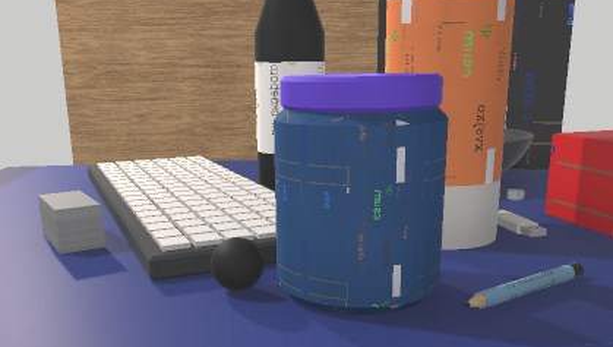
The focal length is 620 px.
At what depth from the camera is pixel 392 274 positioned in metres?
0.276

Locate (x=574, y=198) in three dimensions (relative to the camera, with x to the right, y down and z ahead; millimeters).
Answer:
(188, 19, 445)

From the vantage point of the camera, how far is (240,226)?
1.248 ft

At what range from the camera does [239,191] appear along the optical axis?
49.0 cm

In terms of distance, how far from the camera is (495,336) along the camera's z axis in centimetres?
26.1

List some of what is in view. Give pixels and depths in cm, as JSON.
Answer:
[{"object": "jar", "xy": [360, 189], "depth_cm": 26.8}, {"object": "keyboard", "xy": [192, 234], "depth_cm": 36.1}, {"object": "ball", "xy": [237, 264], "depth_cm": 30.2}]

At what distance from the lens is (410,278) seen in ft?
0.920

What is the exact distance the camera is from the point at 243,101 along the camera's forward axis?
108.2cm

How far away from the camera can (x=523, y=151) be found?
0.565 m

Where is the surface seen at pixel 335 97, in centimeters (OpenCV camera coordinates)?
(1.2, -3.1, 26.7)

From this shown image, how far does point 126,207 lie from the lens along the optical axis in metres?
0.450
